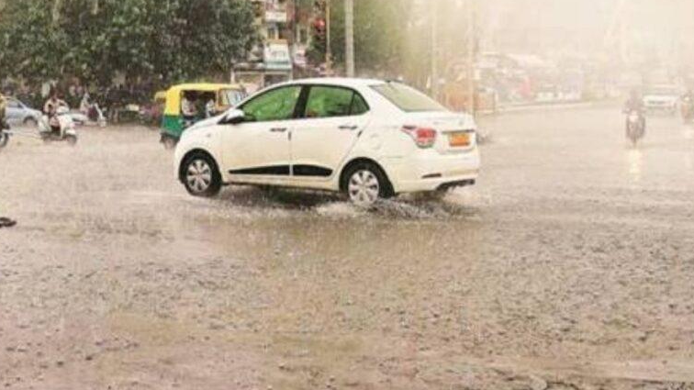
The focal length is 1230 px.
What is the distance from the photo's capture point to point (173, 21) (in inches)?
2022

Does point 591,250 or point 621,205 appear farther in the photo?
point 621,205

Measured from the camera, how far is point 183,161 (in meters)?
16.5

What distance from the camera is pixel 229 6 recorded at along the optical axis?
2107 inches

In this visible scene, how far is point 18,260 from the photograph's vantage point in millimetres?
10583

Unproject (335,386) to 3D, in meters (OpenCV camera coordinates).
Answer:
(-0.06, 0.95, 6.13)

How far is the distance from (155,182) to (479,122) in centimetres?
3051

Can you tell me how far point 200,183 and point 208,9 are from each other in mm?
37813

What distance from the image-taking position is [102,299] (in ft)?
28.3

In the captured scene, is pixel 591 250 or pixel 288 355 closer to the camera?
pixel 288 355

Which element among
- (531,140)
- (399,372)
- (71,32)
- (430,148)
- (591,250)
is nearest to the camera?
(399,372)

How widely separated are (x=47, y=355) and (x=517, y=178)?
1382 cm

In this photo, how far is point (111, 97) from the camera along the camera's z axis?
53.9 m

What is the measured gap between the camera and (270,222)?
44.4 feet

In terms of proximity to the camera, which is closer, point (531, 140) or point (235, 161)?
point (235, 161)

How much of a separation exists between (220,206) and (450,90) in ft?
100.0

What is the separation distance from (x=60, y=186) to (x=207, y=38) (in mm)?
34676

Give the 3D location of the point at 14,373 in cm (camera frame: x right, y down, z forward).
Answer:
(-172, 93, 641)

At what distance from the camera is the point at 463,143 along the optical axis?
15270mm

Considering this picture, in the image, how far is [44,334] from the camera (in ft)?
24.3

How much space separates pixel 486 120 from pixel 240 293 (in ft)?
143

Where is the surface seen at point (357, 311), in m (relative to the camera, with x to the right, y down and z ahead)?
(0.07, 0.78, 8.22)

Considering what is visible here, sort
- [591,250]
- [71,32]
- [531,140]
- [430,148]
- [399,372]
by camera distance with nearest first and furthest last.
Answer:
[399,372] → [591,250] → [430,148] → [531,140] → [71,32]
